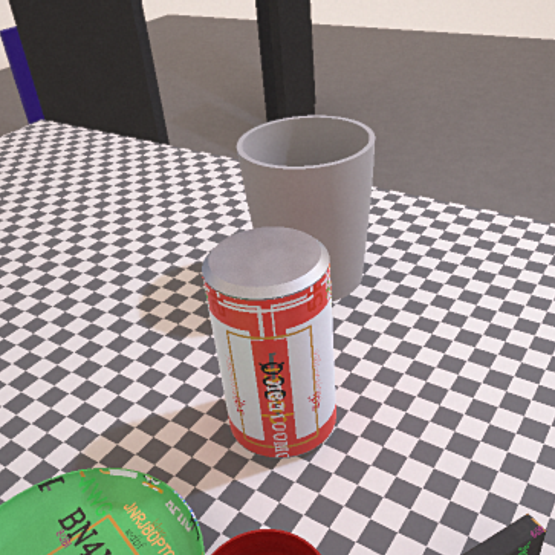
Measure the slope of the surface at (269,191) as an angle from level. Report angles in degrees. 86
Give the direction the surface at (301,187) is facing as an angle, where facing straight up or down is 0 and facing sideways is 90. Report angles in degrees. 87
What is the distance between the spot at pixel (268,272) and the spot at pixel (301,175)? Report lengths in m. 0.129
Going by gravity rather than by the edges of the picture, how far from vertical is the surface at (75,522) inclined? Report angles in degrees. 90
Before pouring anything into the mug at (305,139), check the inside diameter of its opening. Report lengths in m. 0.092
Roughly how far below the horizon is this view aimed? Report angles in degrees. 34
